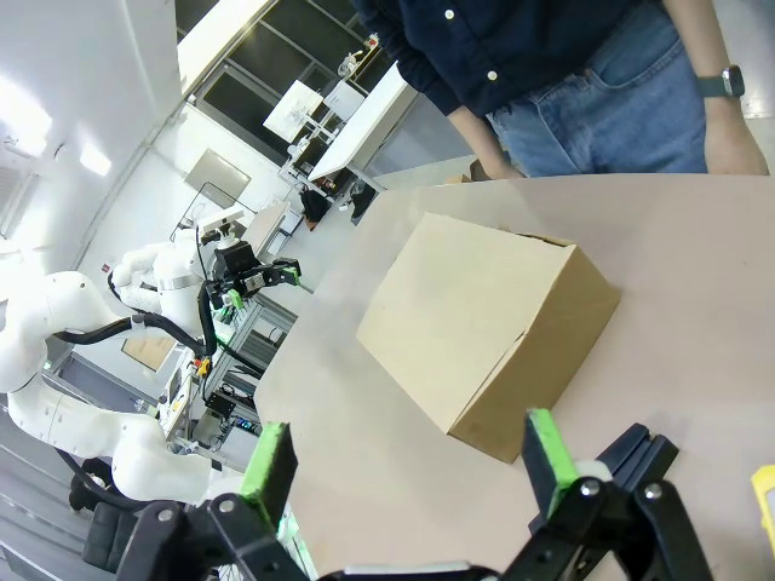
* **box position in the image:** (484, 315)
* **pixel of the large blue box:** no large blue box visible
